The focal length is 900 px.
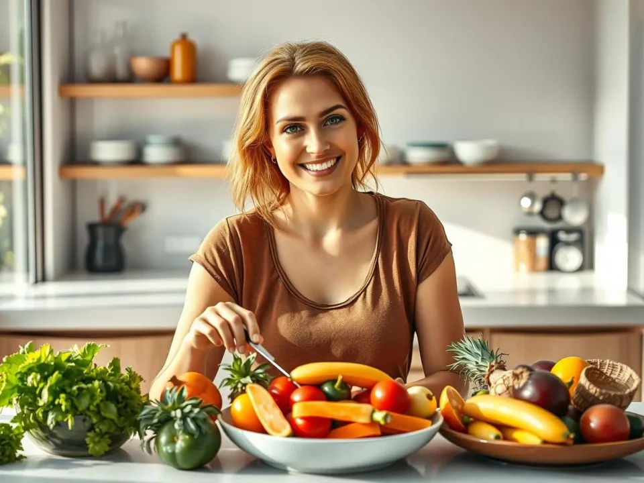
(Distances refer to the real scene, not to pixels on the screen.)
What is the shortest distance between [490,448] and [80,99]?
309cm

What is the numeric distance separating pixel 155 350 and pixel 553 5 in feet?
7.25

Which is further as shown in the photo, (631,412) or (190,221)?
(190,221)

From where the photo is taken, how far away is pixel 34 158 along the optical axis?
144 inches

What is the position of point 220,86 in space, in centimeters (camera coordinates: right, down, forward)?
(-41, -63, 367)

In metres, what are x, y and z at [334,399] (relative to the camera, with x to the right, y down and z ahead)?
(0.02, 0.22, 1.28)

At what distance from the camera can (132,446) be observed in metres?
1.43

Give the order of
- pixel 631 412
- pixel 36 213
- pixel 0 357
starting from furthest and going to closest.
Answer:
1. pixel 36 213
2. pixel 0 357
3. pixel 631 412

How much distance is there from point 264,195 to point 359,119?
28cm

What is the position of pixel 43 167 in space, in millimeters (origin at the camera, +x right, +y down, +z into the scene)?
(-1138, -303, 3693)

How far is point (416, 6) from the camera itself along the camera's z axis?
3.85 m

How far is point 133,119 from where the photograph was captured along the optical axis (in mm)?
3945

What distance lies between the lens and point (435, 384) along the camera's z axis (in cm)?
176

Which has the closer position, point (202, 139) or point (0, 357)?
point (0, 357)

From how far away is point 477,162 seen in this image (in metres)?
3.72

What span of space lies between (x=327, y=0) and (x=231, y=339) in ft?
8.82

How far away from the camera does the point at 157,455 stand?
1.36m

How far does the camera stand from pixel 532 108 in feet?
12.8

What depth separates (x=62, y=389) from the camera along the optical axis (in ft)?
4.35

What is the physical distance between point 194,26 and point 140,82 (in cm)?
34

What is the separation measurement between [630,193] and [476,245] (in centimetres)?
73

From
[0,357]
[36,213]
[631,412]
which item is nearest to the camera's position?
[631,412]

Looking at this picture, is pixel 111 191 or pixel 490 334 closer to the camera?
pixel 490 334
